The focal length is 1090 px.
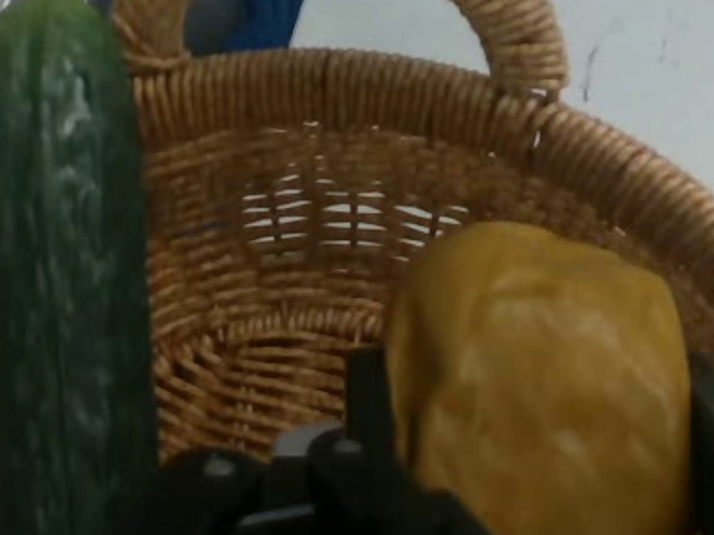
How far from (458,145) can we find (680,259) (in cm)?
5.9

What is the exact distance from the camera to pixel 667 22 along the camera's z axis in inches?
14.43

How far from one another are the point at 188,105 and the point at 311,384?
0.269 ft

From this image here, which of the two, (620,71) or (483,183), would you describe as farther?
(620,71)

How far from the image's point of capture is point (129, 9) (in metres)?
0.250

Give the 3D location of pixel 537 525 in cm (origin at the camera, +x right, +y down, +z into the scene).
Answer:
(2.4, 3.4, 14.8)

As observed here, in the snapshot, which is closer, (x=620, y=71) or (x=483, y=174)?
(x=483, y=174)

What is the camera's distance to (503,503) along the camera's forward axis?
149 mm

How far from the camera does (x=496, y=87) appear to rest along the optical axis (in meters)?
0.248

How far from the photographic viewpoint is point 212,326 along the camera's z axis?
0.303 meters

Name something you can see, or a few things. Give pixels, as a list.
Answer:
- yellow vegetable [541,355]
- green cucumber [56,315]

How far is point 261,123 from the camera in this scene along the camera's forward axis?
0.276 metres

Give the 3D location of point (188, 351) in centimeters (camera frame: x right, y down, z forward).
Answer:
(-4.6, 2.3, 30.2)

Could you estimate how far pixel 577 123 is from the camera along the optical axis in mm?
243

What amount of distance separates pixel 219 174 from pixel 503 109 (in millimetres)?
79

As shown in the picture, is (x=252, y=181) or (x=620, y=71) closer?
(x=252, y=181)

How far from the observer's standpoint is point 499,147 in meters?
0.257

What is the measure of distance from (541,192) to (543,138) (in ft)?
0.050
